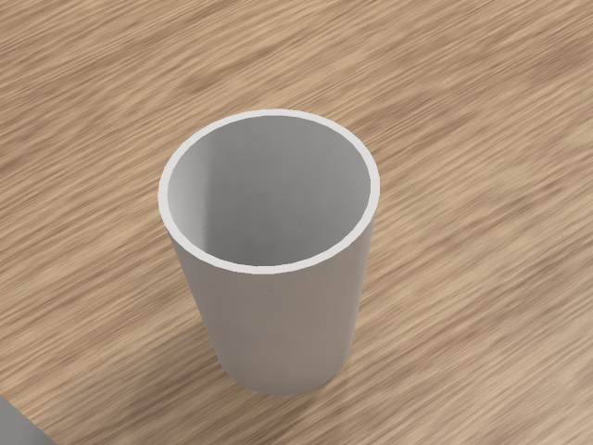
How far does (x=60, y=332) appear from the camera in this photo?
0.54m

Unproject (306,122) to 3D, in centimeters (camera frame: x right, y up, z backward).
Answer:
(0.3, 3.3, -48.9)

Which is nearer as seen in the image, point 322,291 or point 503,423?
point 322,291

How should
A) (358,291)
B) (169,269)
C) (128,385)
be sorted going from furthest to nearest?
1. (169,269)
2. (128,385)
3. (358,291)

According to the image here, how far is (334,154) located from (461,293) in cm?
8.4

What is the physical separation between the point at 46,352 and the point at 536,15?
260 millimetres

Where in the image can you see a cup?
(273, 218)

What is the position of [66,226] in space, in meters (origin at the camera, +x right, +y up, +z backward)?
(-0.089, -0.002, -0.570)

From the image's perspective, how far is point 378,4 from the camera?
0.65 meters

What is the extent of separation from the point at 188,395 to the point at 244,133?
0.10m

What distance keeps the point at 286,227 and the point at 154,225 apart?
2.71 inches

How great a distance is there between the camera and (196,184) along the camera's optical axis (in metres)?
0.49

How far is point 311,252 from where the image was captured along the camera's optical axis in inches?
20.72

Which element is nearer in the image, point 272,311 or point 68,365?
point 272,311

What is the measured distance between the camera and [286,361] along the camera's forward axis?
1.614 ft

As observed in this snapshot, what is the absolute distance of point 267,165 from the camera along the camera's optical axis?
19.83 inches

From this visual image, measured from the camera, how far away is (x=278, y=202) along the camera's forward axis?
515 mm

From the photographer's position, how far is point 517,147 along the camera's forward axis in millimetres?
585
